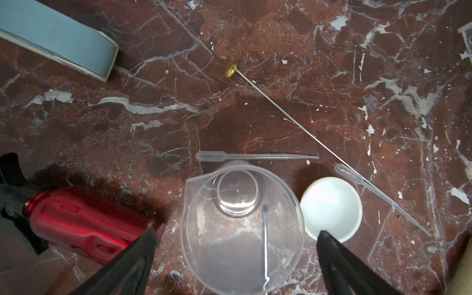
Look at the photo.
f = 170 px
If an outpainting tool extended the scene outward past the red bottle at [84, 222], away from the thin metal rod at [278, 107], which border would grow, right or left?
left
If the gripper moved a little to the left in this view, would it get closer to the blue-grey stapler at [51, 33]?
yes
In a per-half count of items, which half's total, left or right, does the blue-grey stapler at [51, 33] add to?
left
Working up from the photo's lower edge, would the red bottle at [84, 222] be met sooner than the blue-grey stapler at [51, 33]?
yes
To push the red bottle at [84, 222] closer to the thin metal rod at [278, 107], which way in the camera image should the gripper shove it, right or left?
right
